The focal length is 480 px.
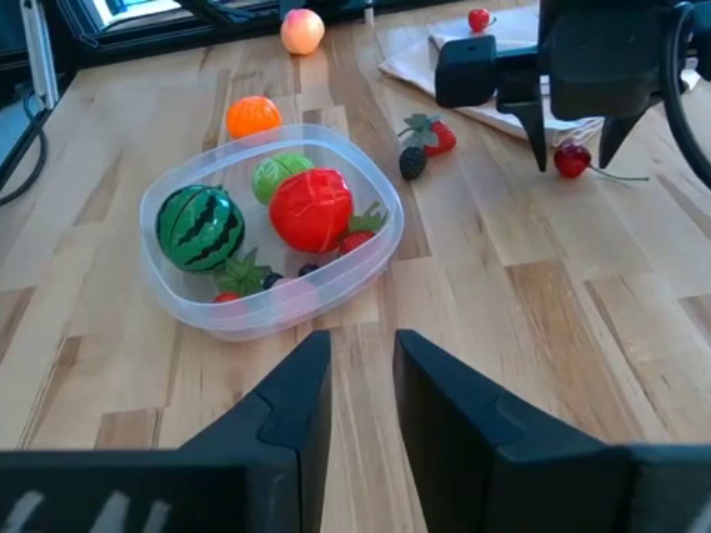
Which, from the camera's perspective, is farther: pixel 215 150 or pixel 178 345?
pixel 215 150

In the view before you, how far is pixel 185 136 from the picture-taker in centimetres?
48.1

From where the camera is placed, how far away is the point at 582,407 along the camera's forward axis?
0.253 m

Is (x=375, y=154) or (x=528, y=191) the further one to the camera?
(x=375, y=154)

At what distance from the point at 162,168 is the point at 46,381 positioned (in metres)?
0.228

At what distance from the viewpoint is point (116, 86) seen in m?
0.586

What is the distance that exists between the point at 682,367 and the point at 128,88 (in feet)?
2.030

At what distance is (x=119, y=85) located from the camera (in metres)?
0.589

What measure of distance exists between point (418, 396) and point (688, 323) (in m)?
0.264

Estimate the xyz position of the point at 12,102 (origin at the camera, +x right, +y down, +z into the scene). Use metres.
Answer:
(-0.438, -0.209, 0.582)

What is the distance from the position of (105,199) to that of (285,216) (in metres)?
0.215

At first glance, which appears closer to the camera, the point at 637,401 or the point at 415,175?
the point at 637,401

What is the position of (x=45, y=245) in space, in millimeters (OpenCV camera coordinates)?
(-261, -18, 386)

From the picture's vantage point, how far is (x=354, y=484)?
235 millimetres

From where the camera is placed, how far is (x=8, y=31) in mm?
680

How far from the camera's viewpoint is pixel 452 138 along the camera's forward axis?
0.407m

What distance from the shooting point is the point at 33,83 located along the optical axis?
0.569m

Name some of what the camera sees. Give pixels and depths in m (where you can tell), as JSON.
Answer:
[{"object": "striped melon", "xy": [199, 222], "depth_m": 0.298}, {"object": "strawberry", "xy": [436, 136], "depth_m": 0.399}, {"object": "dark berry", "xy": [414, 160], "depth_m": 0.389}, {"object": "red cherry", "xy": [573, 159], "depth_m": 0.367}, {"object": "clear tupperware", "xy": [188, 302]}, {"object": "green ball", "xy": [282, 172]}]
